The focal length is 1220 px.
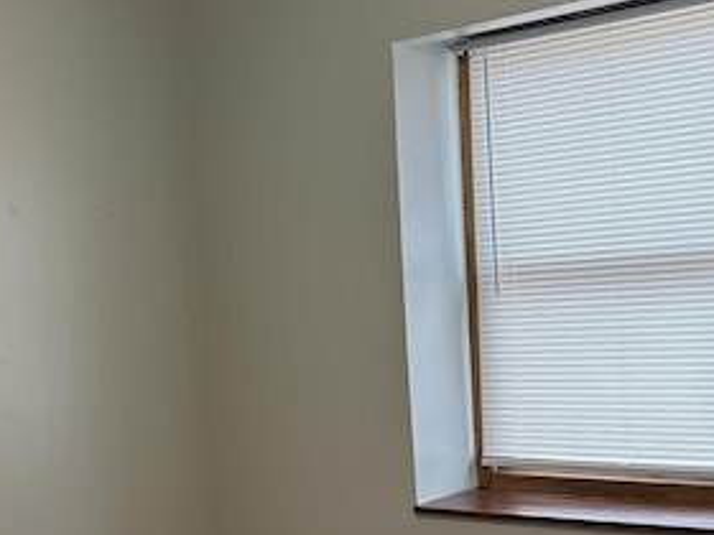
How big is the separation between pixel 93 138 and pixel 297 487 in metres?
1.28

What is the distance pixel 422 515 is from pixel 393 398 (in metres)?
0.36

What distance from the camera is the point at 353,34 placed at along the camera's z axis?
12.2ft

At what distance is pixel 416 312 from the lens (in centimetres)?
367

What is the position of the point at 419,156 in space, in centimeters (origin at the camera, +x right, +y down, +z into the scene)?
(18, -33, 373)

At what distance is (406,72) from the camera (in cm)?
371

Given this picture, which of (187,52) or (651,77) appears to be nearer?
(651,77)

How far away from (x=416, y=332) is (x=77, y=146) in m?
1.18

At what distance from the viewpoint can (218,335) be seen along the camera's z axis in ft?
13.3

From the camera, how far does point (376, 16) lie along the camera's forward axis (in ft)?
12.1

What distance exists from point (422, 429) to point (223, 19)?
4.92 ft

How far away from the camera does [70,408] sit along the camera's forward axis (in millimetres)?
3603

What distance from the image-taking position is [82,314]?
3.68 m

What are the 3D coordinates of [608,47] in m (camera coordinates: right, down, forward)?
(0.70, -0.62, 3.54)

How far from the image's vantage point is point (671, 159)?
343 centimetres

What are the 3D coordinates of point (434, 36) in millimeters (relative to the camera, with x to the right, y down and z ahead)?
(223, -673, 3624)

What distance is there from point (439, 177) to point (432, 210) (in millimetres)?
113

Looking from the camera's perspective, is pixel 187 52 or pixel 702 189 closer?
pixel 702 189

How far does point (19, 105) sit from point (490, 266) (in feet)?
4.92

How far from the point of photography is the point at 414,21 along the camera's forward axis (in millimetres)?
3613
